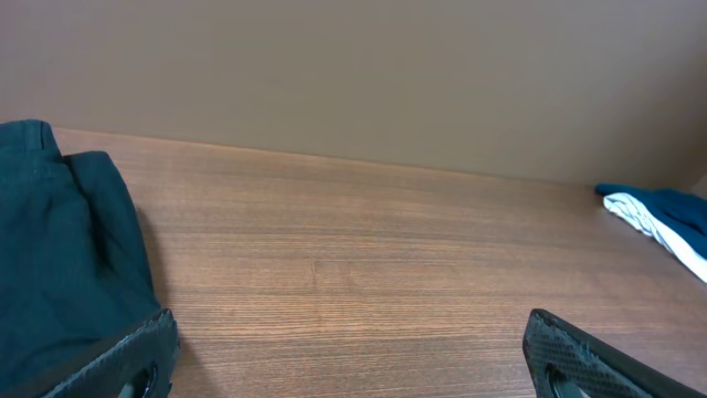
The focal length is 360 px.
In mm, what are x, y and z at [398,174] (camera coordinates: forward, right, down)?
(623, 76, -44)

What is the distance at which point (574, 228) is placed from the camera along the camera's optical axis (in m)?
0.58

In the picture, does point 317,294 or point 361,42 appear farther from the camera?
point 361,42

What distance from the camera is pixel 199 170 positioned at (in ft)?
1.63

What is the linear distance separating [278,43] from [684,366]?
24.05 inches

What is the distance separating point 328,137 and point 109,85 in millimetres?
326

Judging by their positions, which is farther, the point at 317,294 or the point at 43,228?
the point at 317,294

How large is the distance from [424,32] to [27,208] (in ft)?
1.68

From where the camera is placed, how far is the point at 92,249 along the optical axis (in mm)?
235

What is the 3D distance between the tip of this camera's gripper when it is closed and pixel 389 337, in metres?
0.24

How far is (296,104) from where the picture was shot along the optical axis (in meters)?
0.57

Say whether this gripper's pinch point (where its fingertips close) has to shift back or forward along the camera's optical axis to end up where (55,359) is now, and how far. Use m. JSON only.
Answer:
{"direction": "forward", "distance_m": 0.076}

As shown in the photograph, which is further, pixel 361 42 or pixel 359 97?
pixel 359 97

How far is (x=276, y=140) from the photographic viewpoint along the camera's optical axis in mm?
595

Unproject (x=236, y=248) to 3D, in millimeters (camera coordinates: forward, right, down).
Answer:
(377, -123, 51)

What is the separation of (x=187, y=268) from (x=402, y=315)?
0.686ft

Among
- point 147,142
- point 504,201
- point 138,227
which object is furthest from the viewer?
point 504,201

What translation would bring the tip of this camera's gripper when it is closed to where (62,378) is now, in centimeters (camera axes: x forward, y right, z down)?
(-3.5, -4.8, -0.4)

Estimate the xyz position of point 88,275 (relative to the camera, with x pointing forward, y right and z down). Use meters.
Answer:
(0.208, -0.156, 0.045)

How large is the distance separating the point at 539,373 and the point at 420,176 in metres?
0.56

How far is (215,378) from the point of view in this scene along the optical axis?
9.95 inches

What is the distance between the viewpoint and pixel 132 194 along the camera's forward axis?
16.50 inches

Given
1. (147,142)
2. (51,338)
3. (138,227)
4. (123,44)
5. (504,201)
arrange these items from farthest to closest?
(504,201), (147,142), (123,44), (138,227), (51,338)

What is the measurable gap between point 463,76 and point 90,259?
1.829ft

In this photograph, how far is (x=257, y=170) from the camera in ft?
1.74

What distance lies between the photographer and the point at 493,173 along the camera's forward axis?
0.71 m

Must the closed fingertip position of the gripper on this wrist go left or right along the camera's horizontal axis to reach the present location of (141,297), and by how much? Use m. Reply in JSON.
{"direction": "left", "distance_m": 0.125}
